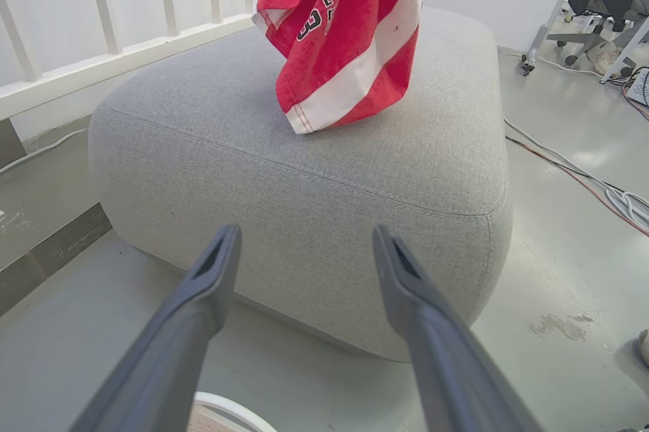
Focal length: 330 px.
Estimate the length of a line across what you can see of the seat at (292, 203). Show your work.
Physical size: about 50.5 cm
Edge pixels: (132, 244), (506, 150)
Size in pixels = sqrt((506 - 132)^2 + (244 - 150)^2) = 386 px
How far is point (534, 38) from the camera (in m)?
2.030
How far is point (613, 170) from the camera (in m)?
1.062
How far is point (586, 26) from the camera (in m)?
2.064
